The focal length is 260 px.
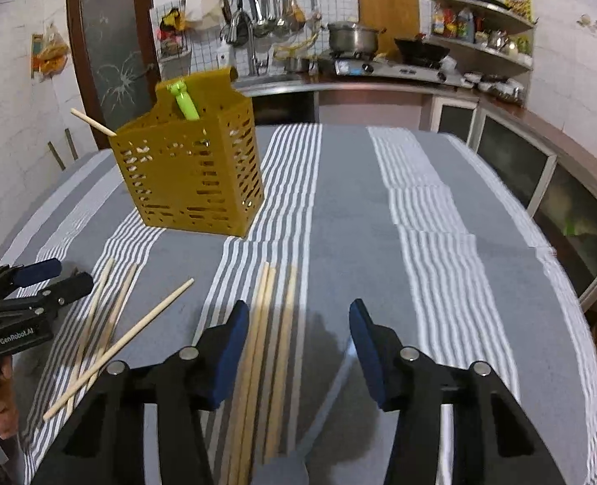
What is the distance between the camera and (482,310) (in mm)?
178

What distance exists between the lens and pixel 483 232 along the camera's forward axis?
0.24 meters

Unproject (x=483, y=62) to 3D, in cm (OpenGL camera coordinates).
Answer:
(136.2, 130.5, -114.7)

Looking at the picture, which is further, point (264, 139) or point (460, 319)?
point (264, 139)

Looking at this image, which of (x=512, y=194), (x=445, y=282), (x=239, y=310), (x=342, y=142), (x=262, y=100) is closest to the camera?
(x=239, y=310)

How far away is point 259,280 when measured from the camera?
0.22 metres

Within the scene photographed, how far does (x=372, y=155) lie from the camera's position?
37.9 centimetres

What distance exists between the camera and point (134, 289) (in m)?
0.22

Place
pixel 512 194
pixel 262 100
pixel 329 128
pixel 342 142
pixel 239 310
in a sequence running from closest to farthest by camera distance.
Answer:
pixel 239 310
pixel 512 194
pixel 342 142
pixel 329 128
pixel 262 100

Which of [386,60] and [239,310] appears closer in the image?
[239,310]

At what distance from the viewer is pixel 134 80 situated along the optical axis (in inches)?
43.99

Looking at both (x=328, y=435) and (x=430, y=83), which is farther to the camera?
(x=430, y=83)

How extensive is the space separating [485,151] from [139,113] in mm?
2101

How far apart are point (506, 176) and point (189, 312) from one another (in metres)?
1.46

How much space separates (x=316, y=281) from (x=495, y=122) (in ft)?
4.48

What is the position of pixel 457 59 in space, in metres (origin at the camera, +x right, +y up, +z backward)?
(1.135, 1.295, -1.211)

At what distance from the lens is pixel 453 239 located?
0.778 ft

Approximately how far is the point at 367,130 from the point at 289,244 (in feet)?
1.09

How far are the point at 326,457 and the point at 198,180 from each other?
25.0cm

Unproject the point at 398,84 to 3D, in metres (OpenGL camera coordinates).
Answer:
(0.442, 0.691, -0.910)

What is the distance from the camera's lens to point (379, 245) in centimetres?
24.4

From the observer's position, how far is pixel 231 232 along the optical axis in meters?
0.27

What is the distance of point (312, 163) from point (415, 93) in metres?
1.01
